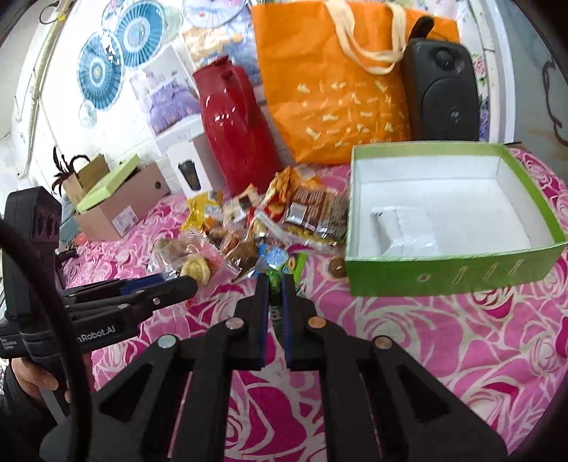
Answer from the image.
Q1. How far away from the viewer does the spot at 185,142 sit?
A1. That's 44.7 centimeters.

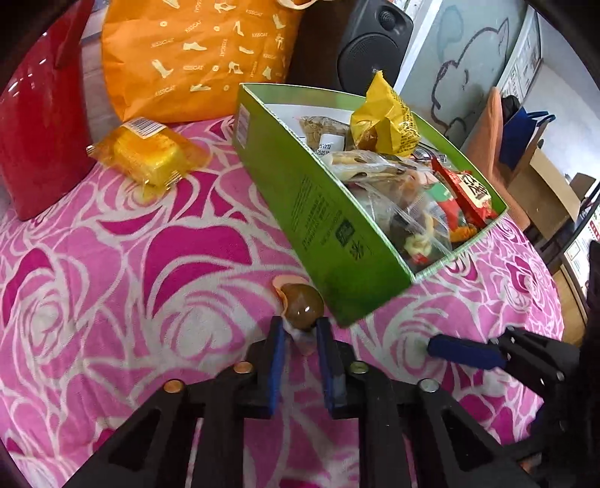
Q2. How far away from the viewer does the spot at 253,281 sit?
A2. That's 13.7 centimeters.

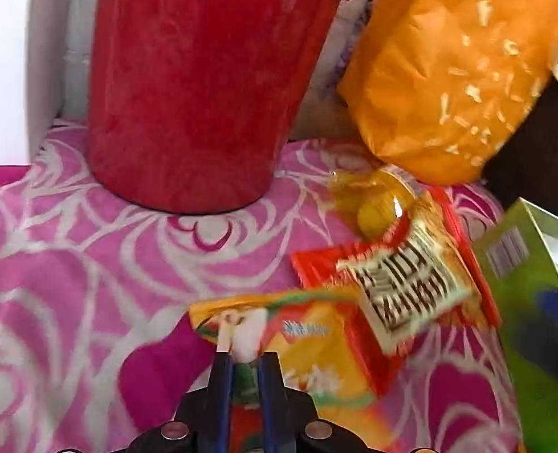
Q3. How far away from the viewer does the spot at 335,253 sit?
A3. That's 17.9 centimeters.

